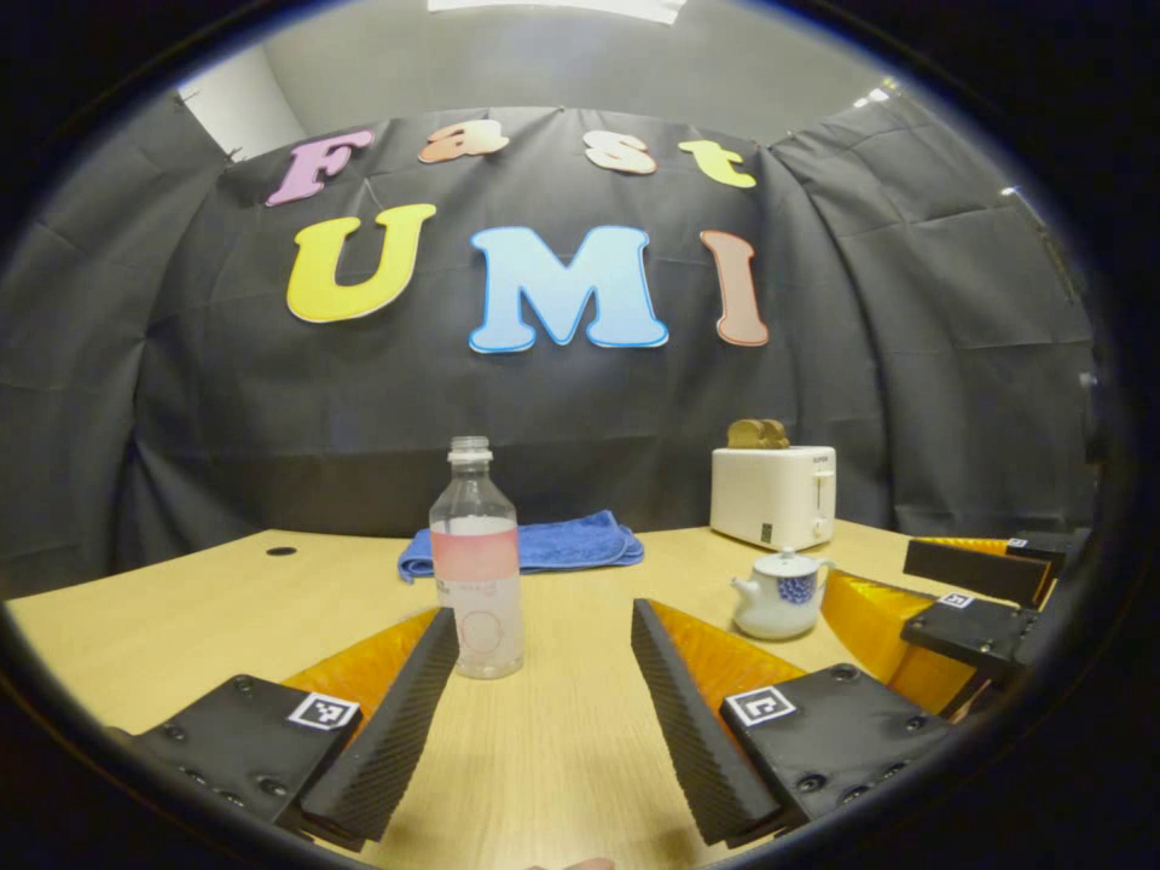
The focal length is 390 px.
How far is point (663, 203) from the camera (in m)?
0.72
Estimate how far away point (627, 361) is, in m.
0.69
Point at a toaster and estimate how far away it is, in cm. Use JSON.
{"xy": [771, 485], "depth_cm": 51.0}
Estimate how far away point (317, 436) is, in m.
0.66
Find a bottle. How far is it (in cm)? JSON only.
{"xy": [476, 563], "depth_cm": 24.2}
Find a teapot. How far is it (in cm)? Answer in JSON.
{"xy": [782, 590], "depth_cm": 25.1}
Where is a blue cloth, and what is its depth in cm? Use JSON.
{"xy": [573, 545], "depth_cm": 55.0}
